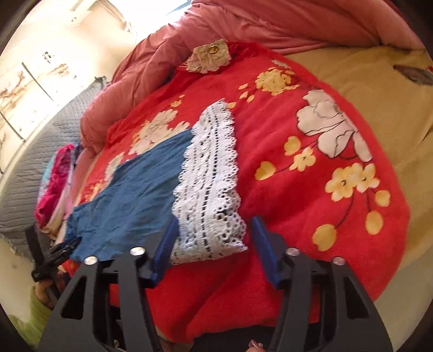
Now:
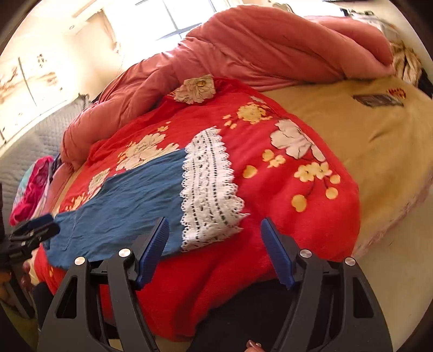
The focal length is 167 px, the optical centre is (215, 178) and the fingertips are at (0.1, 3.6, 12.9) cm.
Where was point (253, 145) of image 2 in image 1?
[273, 128]
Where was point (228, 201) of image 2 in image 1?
[216, 222]
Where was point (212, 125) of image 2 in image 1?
[222, 98]
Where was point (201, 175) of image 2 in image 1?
[199, 169]
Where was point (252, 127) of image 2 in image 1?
[273, 100]
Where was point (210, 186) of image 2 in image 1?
[203, 191]
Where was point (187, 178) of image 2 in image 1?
[185, 170]
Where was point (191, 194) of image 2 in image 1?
[184, 194]
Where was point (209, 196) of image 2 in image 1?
[198, 206]
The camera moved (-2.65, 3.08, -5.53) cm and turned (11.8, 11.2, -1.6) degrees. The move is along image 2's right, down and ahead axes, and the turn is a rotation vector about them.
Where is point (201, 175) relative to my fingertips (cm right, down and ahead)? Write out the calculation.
In image 1: (199, 169)
Lens distortion: small
Without the rotation = (199, 169) rotated by (-11.8, -11.2, 1.6) degrees = (164, 203)
Disparity in x = 164 - 201 = -37 px
Pixels from centre = 164 - 215 = -51 px
Depth = (focal length * move right - pixels from centre * move ahead) / disparity = (167 * (-2.65) - (-51) * (-5.53)) / (-37) = (-442.55 - 282.03) / (-37) = -724.58 / (-37) = 19.6 cm
Right of the camera = (x - centre x) * depth / focal length = (201 - 215) * 19.6 / 167 = -1.6 cm
Down from the camera = (y - centre y) * depth / focal length = (175 - 178) * 19.6 / 167 = -0.4 cm
From the fingertips = (right, down, depth) - fingertips = (-1.6, -0.4, 19.6) - (0.1, 3.6, 12.9) = (-1.7, -4.0, 6.7) cm
Would closing now pinch that exact spot? no
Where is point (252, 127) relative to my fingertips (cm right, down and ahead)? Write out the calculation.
In image 1: (273, 100)
Lens distortion: too large to triangulate
Depth: about 27.7 cm
Right of the camera: about 6.5 cm
Down from the camera: about -9.0 cm
From the fingertips = (right, down, depth) - fingertips = (6.5, -9.0, 27.7) - (0.1, 3.6, 12.9) = (6.4, -12.6, 14.8) cm
Would closing now pinch that exact spot? no
